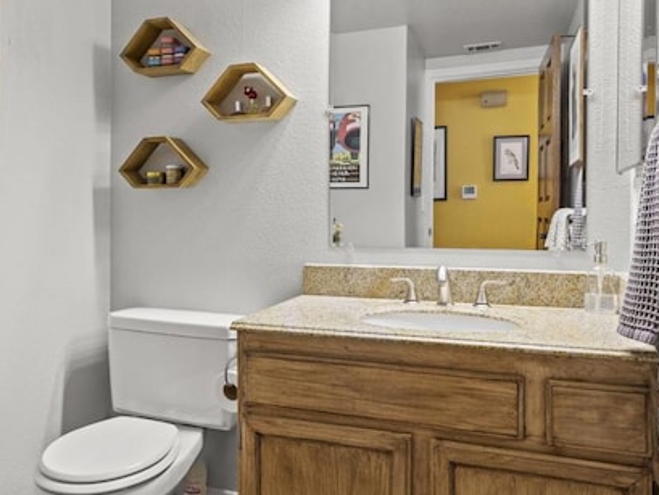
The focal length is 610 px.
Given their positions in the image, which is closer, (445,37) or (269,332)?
(269,332)

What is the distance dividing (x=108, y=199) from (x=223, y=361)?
35.5 inches

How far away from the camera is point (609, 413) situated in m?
1.40

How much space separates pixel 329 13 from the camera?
216cm

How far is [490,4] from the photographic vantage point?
2017 millimetres

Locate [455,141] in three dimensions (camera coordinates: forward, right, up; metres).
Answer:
(2.05, 0.42, 0.36)

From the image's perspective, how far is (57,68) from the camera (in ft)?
7.06

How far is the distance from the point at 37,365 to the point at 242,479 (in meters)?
0.93

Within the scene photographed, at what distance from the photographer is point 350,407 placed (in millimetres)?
1592

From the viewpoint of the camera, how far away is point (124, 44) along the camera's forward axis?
2.42m

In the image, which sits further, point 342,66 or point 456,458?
point 342,66

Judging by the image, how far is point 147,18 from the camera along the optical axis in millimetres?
2377

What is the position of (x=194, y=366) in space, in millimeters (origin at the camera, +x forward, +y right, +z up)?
(2096, -469, -410)

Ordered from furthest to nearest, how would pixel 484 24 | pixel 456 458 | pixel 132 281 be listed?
pixel 132 281, pixel 484 24, pixel 456 458

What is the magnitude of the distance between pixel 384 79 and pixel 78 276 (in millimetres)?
1383

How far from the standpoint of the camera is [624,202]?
5.99 ft

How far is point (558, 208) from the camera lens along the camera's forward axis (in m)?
1.99

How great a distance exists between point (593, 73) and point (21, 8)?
1.89 meters

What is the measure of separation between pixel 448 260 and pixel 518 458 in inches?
30.3

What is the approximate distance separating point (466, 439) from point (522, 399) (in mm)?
169

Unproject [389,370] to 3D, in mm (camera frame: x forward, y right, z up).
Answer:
(1553, 145, -303)

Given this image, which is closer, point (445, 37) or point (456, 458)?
point (456, 458)

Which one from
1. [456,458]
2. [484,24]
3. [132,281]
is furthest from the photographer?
[132,281]
